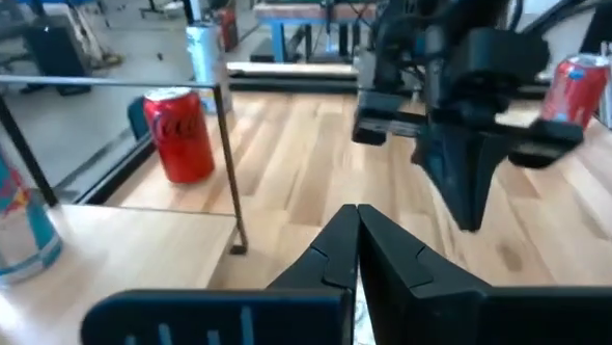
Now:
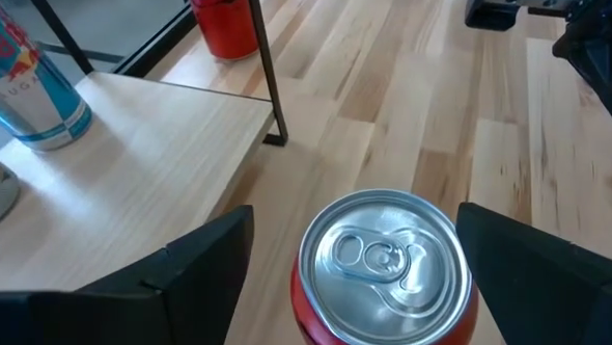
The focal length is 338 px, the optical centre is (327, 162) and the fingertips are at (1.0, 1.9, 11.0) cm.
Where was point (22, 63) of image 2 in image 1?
[17, 201]
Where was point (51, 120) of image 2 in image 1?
[25, 251]
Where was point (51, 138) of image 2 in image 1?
[21, 270]
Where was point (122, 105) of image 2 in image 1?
[93, 231]
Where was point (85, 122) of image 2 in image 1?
[57, 250]
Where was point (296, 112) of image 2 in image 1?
[252, 224]
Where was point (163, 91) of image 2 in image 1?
[132, 215]
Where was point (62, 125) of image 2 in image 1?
[37, 255]
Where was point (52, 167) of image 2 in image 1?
[17, 302]
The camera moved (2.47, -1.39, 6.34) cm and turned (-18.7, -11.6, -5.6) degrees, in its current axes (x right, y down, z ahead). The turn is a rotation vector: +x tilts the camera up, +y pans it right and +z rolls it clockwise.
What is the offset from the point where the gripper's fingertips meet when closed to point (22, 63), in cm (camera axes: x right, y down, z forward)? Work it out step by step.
In image 1: (17, 201)
Lens distortion: small
With the camera's turn undone = (17, 201) rotated by (18.7, 11.6, 5.6) degrees = (121, 67)
Parallax in x = 121 - 22 = 99 px
Pixels from centre = 121 - 327 = -206 px
Depth = (focal length * move right - pixels from centre * move ahead) / parallax = (338 * 2.47 - (-206) * 6.34) / 99 = (834.86 - (-1306.04)) / 99 = 2140.9 / 99 = 21.6 cm
Right of the camera ≈ -19.8 cm
Down from the camera ≈ -6.4 cm
Offset = (right, down, depth) - fingertips = (-19.8, -6.4, 21.6) - (1.0, 1.9, 11.0) = (-20.8, -8.3, 10.6) cm
If I closed now, would that point be between the fingertips? no
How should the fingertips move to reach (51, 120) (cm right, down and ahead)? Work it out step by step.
In image 1: (25, 251)
Lens distortion: small
With the camera's turn undone = (25, 251) rotated by (18.7, 11.6, 5.6) degrees = (133, 112)
Parallax in x = 133 - 51 = 82 px
Pixels from centre = 133 - 327 = -194 px
Depth = (focal length * move right - pixels from centre * move ahead) / parallax = (338 * 2.47 - (-194) * 6.34) / 82 = (834.86 - (-1229.96)) / 82 = 2064.82 / 82 = 25.2 cm
Right of the camera ≈ -21.0 cm
Down from the camera ≈ -3.2 cm
Offset = (right, down, depth) - fingertips = (-21.0, -3.2, 25.2) - (1.0, 1.9, 11.0) = (-22.0, -5.1, 14.2) cm
If I closed now, would that point be between the fingertips? no
